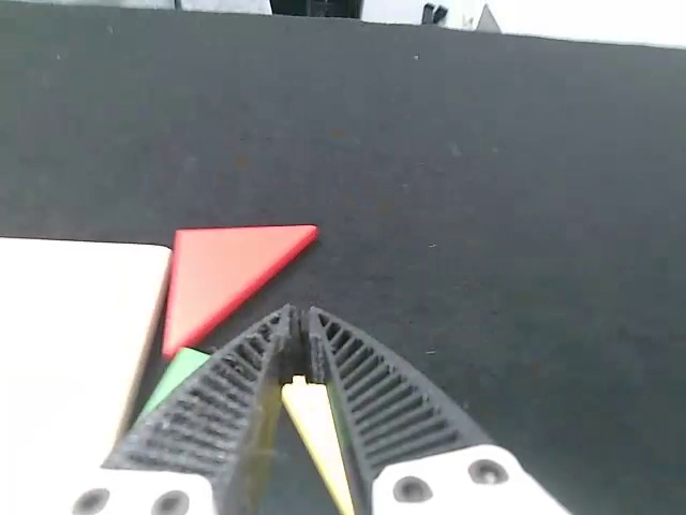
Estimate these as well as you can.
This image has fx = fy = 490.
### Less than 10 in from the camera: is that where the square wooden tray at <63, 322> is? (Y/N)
Y

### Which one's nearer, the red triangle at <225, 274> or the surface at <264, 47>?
red triangle at <225, 274>

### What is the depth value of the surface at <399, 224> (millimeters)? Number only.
260

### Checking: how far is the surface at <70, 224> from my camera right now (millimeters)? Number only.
248

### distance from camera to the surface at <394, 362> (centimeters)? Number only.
10.2

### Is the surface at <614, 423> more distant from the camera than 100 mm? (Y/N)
Y

